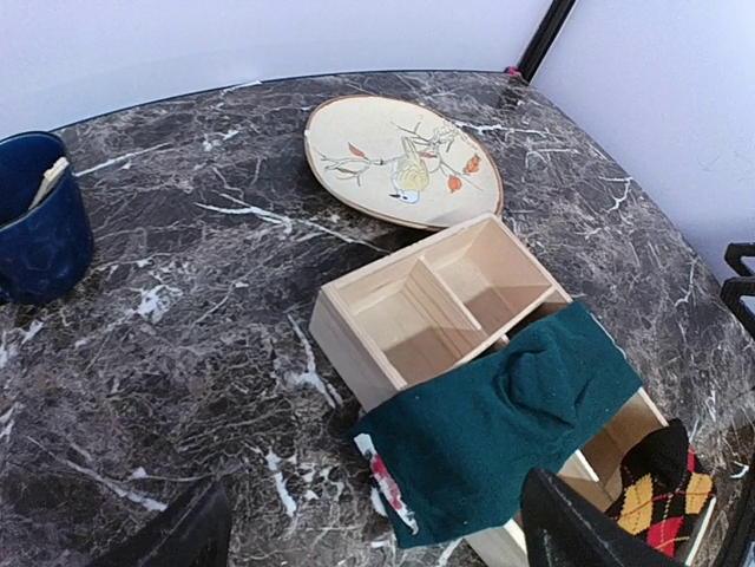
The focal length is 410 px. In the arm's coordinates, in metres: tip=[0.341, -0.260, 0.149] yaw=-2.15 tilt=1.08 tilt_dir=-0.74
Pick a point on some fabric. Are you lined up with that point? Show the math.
Fabric: pixel (452, 448)
Going straight down, the gripper lands at: (306, 523)
Gap right in the picture ≈ 0.062 m
Gap up in the picture ≈ 0.033 m
Picture right, in the arm's axes = (cos(yaw), sin(yaw)) = (cos(-2.15), sin(-2.15)) = (-0.547, -0.837)
Picture up, in the arm's axes = (-sin(yaw), cos(yaw)) = (0.837, -0.547)
Move = gap right * picture right + gap up * picture up = 0.062 * (-0.547, -0.837) + 0.033 * (0.837, -0.547) = (-0.006, -0.070) m
New position = tip + move = (0.341, -0.260) + (-0.006, -0.070) = (0.335, -0.330) m
Length of the move = sqrt((-0.006)^2 + (-0.070)^2) = 0.070 m
Lined up (within 0.02 m)? 0.070 >= 0.02, so no
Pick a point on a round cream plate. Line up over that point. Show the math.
Round cream plate: pixel (389, 156)
Going straight down, the gripper lands at: (306, 523)
Gap right in the picture ≈ 0.056 m
Gap up in the picture ≈ 0.314 m
Picture right, in the arm's axes = (cos(yaw), sin(yaw)) = (cos(-2.15), sin(-2.15)) = (-0.547, -0.837)
Picture up, in the arm's axes = (-sin(yaw), cos(yaw)) = (0.837, -0.547)
Move = gap right * picture right + gap up * picture up = 0.056 * (-0.547, -0.837) + 0.314 * (0.837, -0.547) = (0.232, -0.219) m
New position = tip + move = (0.341, -0.260) + (0.232, -0.219) = (0.573, -0.479) m
Length of the move = sqrt(0.232^2 + (-0.219)^2) = 0.319 m
Already lined up (within 0.02 m)? 0.319 >= 0.02, so no
